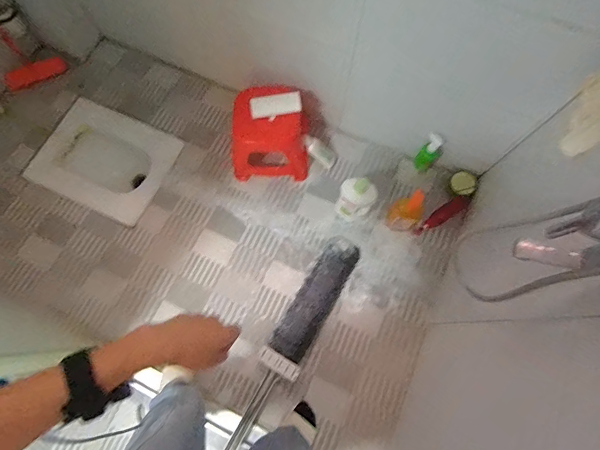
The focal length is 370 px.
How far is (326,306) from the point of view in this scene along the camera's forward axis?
4.317ft

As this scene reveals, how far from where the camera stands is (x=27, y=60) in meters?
1.608

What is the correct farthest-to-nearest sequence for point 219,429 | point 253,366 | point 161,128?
point 161,128 > point 253,366 > point 219,429

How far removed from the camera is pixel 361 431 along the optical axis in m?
1.229

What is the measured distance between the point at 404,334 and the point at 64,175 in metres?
1.522

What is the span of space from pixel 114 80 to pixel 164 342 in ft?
5.566

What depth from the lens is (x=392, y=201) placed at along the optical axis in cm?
143.8

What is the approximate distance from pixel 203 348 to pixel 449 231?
119.1cm

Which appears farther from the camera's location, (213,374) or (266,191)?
(266,191)

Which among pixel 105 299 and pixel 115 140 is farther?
pixel 115 140

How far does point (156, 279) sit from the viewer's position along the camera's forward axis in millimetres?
1370

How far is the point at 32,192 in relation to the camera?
4.973 feet

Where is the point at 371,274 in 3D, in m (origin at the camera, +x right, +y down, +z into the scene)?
(0.264, 0.183, 1.381)

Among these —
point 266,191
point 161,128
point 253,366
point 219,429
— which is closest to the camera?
point 219,429

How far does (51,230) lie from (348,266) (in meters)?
1.180

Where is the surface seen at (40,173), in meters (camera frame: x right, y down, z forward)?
(-1.104, -0.221, 1.531)

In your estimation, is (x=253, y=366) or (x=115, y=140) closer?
(x=253, y=366)

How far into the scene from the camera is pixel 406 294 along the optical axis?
1.366 meters

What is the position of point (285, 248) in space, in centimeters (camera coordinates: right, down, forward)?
(-5.5, 8.7, 139.4)

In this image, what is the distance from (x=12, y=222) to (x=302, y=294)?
119.7 centimetres

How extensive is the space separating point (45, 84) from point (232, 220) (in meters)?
1.126

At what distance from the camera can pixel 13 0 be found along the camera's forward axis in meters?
1.393

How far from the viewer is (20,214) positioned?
1.477 m
